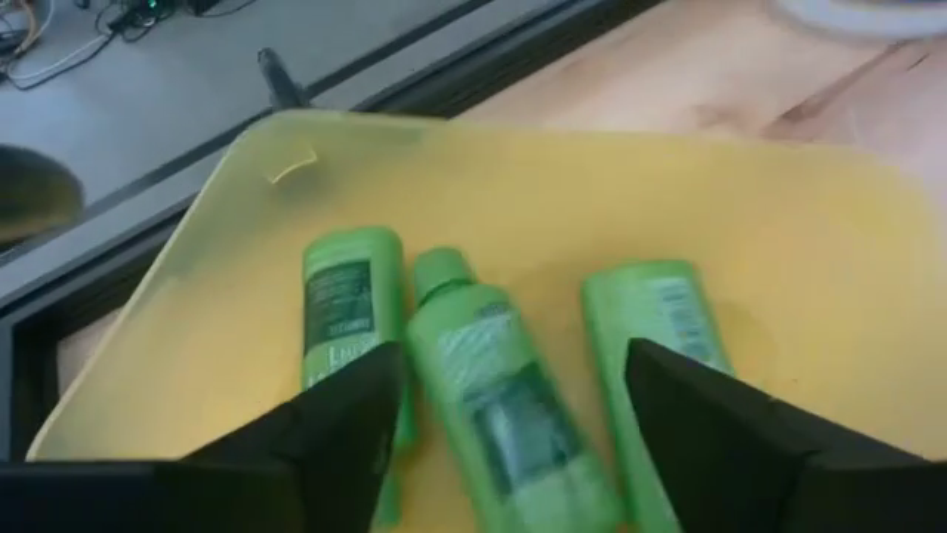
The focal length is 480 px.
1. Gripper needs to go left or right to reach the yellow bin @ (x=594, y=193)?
Right, I think.
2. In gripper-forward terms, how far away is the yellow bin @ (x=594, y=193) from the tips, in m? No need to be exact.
0.11 meters ahead.
